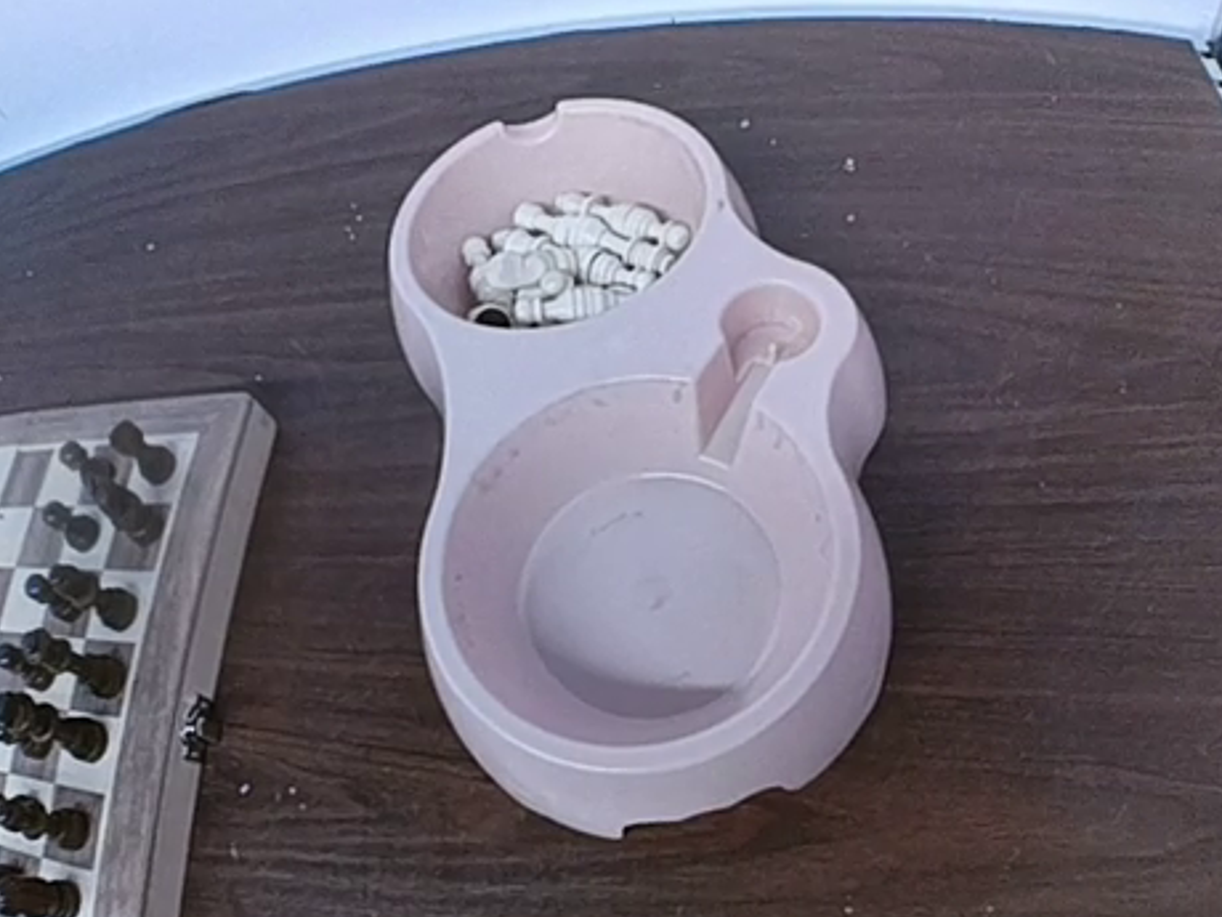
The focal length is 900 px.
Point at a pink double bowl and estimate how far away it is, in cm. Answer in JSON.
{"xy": [660, 612], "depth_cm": 30.4}
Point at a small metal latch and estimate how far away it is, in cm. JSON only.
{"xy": [205, 726], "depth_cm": 31.8}
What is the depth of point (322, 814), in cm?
30.8
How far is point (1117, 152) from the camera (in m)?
0.37
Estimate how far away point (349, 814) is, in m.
0.31
